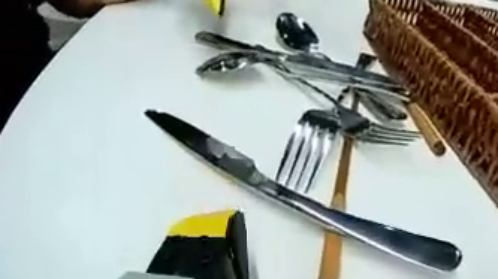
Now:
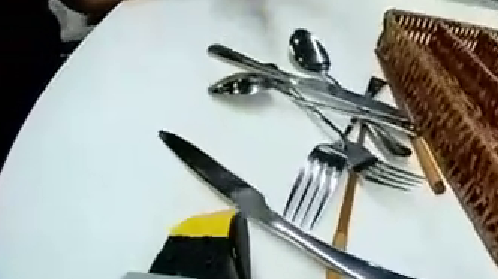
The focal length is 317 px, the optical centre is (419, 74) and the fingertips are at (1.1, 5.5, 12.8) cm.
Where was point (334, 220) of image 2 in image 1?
[331, 182]
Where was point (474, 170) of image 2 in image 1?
[474, 126]
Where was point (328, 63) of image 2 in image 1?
[316, 41]
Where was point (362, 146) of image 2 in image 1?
[356, 112]
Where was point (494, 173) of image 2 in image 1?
[495, 123]
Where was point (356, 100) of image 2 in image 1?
[347, 71]
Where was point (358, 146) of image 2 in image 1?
[351, 113]
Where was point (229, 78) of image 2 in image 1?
[216, 58]
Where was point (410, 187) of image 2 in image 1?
[408, 142]
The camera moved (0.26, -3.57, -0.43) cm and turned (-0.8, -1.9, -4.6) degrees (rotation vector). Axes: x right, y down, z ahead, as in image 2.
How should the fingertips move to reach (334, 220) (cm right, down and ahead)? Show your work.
In image 1: (331, 182)
Lens distortion: too large to triangulate
Estimated depth: about 18.6 cm
Right of the camera: about -5.5 cm
Down from the camera: about 9.6 cm
From the fingertips = (right, down, depth) - fingertips = (-5.5, 9.6, 18.6) - (1.1, 5.5, 12.8) = (-6.6, 4.1, 5.8) cm
If I closed now, would that point be between the fingertips? no
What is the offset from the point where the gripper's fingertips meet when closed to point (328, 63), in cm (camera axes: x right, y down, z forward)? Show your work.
In image 1: (316, 41)
Lens distortion: small
With the camera's turn undone = (316, 41) rotated by (0.8, 1.9, 4.6) degrees = (330, 29)
Parallax in y = 29 - 63 = -34 px
Pixels from centre = 29 - 74 = -45 px
Depth = (focal length * move down - pixels from centre * move ahead) / parallax = (317 * (-3.57) - (-45) * (-0.43)) / (-34) = (-1131.69 - 19.35) / (-34) = -1151.04 / (-34) = 33.9 cm
Right of the camera: about -10.0 cm
Down from the camera: about -1.3 cm
From the fingertips = (right, down, depth) - fingertips = (-10.0, -1.3, 33.9) - (1.1, 5.5, 12.8) = (-11.1, -6.8, 21.1) cm
If I closed now, would that point be between the fingertips? no
